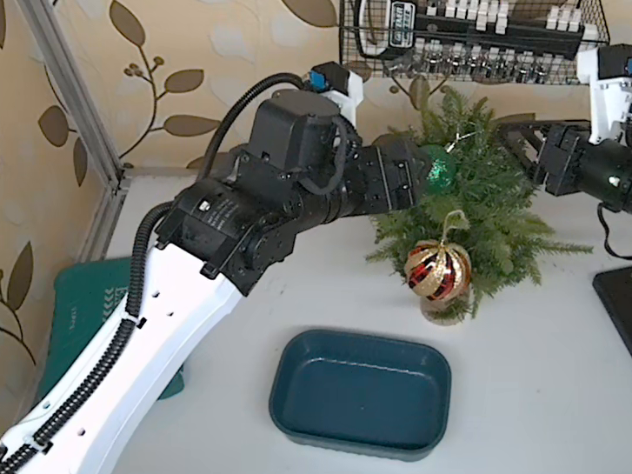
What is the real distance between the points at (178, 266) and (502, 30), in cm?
57.0
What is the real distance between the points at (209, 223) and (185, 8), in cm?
66.7
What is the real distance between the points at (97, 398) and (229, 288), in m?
0.112
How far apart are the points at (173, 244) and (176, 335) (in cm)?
6.7
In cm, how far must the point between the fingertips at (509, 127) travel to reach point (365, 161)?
18.9
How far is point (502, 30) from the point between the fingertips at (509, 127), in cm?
21.2
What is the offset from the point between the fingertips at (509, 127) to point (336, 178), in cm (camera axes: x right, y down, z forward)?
-17.7, 7.1, -16.9
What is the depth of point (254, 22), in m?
1.025
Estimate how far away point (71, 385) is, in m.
0.431
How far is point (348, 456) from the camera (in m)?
0.877
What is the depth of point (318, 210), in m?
0.550
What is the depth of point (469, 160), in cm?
76.2
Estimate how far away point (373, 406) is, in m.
0.929
